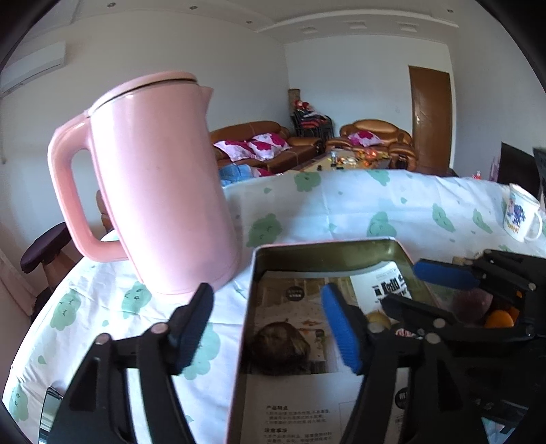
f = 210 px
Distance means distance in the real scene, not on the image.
<question>What distance is there between the point at (146, 213) and the point at (89, 268)? Roughly is fine.</question>
<answer>0.19 m</answer>
<question>Is the point at (146, 213) at a shallower depth than the point at (421, 131)?</question>
<answer>yes</answer>
<question>Depth to the point at (239, 331), please. Roughly is fine.</question>
<answer>0.18 m</answer>
<question>Identify the one closer to the camera: the point at (193, 72) or the point at (89, 268).</question>
<answer>the point at (89, 268)</answer>
<question>Work out how far the point at (347, 290) is from the point at (421, 131). Roughly is fine.</question>
<answer>4.33 m</answer>
<question>Give the range difference of the point at (414, 205) relative to the point at (347, 290). Roughly is fine.</question>
<answer>0.10 m</answer>
<question>The point at (239, 331) from the point at (193, 72), distance? Roughly is fine.</question>
<answer>3.08 m</answer>
